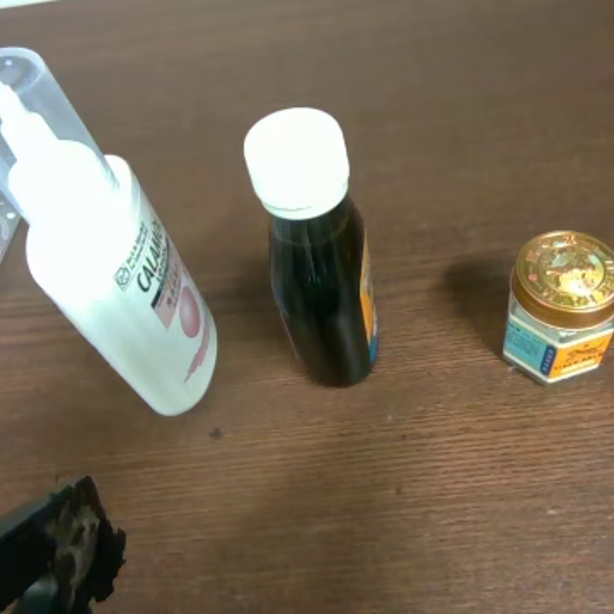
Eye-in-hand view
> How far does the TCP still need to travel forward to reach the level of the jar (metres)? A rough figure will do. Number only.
0.11
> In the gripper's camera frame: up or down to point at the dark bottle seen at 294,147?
up
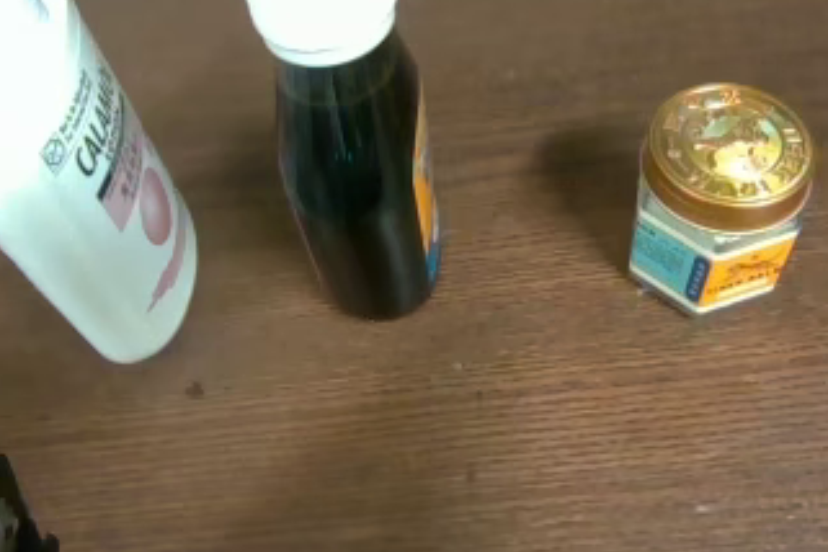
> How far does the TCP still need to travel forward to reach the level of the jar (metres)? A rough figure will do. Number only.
0.11
